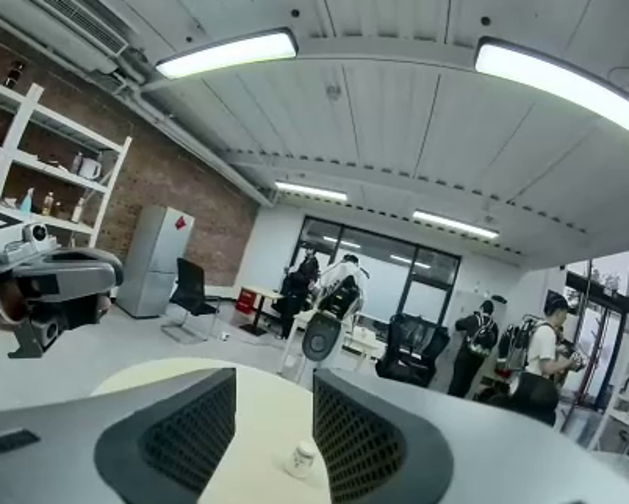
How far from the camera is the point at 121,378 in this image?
0.591m

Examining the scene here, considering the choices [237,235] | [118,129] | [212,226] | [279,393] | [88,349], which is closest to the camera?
[279,393]

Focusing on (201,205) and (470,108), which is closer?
(470,108)

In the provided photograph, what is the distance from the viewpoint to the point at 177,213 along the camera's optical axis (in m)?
2.742

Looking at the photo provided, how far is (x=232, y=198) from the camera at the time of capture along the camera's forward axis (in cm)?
472.0

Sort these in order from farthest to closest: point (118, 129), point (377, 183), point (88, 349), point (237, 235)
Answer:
1. point (237, 235)
2. point (377, 183)
3. point (118, 129)
4. point (88, 349)

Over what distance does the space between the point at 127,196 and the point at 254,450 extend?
10.741ft

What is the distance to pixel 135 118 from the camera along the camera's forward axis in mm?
2278

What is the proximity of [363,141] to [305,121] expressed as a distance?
72.3 centimetres

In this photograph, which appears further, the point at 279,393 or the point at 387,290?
the point at 387,290

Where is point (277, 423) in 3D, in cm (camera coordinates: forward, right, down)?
(79.1, -12.0, 66.1)

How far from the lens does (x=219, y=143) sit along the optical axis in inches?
146.04

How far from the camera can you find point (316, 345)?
2196 mm

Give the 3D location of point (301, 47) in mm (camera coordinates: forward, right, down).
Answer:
(1445, -42, -1511)

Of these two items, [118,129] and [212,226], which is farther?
[212,226]

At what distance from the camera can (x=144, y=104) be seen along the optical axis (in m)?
2.037

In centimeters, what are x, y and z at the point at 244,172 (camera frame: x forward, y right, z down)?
(477.0, -145.6, -170.4)

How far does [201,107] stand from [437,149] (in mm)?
2955

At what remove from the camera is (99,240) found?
2255 millimetres

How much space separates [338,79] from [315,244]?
12.602 ft

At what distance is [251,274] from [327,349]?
3798 millimetres

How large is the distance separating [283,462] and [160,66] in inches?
102.61

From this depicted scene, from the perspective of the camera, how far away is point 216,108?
104.07 inches
